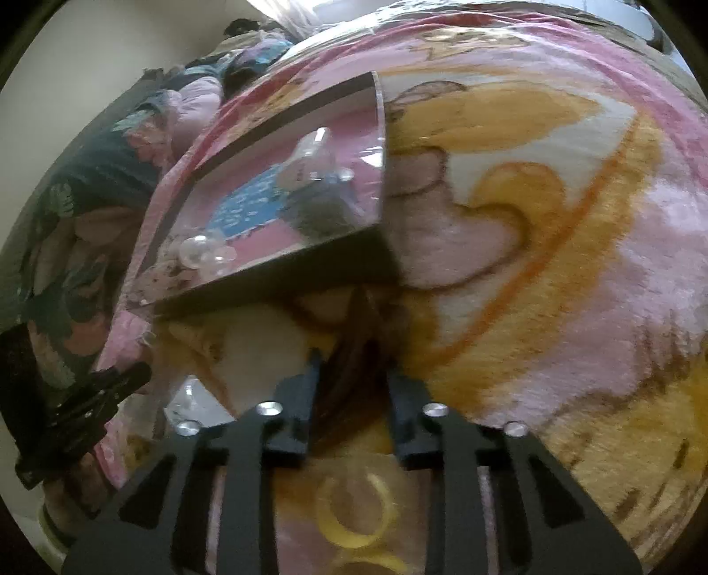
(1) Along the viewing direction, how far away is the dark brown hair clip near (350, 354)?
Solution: The dark brown hair clip near (350, 354) appears at a camera distance of 11.4 centimeters.
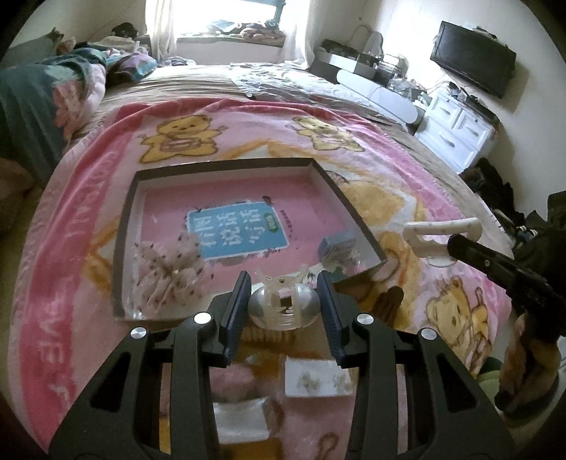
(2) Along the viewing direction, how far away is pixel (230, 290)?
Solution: Pixel (230, 290) appears at a camera distance of 22.2 centimeters.
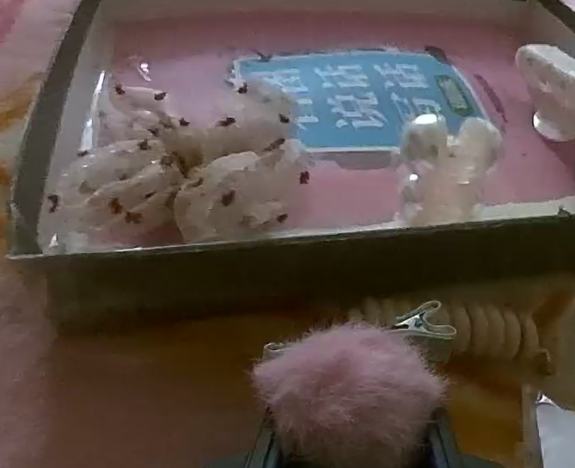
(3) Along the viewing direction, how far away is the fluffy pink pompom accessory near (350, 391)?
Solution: The fluffy pink pompom accessory near (350, 391) appears at a camera distance of 10.2 centimeters.
